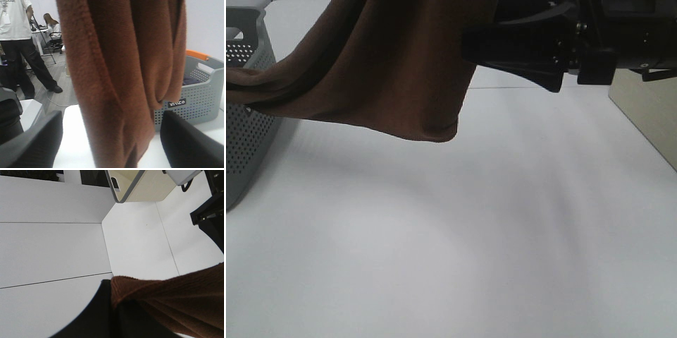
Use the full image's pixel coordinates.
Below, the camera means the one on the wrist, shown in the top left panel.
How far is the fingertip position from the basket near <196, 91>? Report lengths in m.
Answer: Looks like 0.436 m.
